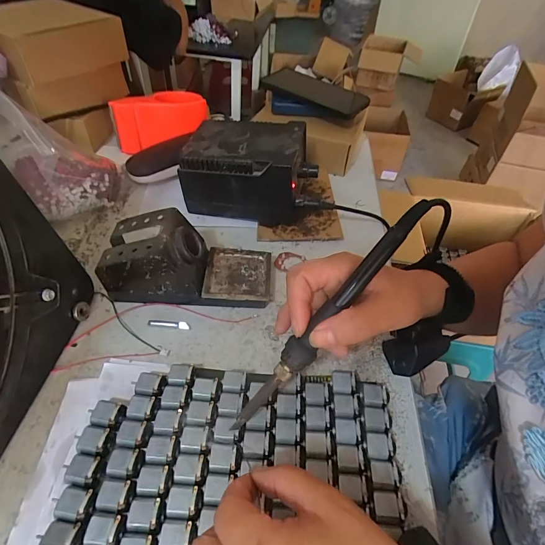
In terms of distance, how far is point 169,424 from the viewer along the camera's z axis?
0.265 metres

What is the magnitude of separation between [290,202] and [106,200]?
0.237 meters

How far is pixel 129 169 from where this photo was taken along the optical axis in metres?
0.484

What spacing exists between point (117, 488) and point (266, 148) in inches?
13.83

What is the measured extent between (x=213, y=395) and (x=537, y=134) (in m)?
1.528

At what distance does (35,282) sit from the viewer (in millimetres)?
286

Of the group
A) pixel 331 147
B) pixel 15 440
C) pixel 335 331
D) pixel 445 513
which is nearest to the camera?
pixel 335 331

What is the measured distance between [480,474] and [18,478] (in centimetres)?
40.3

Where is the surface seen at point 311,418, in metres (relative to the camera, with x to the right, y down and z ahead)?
(0.031, 0.116, 0.275)

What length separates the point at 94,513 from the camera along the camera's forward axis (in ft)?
0.746

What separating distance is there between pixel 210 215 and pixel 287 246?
11.1cm

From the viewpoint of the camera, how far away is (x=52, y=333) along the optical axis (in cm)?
30.3

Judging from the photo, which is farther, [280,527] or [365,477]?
[365,477]

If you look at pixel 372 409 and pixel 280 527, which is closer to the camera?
pixel 280 527

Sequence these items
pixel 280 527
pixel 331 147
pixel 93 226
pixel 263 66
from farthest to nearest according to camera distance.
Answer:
1. pixel 263 66
2. pixel 331 147
3. pixel 93 226
4. pixel 280 527

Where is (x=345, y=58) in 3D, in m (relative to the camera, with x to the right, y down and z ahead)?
(0.394, -1.157, 1.868)

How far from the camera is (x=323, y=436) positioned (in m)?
0.264

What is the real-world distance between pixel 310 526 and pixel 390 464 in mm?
117

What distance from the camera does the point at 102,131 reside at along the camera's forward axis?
563mm

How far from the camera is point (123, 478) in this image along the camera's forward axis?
24.1 cm

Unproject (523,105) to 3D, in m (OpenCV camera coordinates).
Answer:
(0.992, -0.659, 1.367)

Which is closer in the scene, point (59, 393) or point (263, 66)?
point (59, 393)

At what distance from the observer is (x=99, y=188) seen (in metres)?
0.423
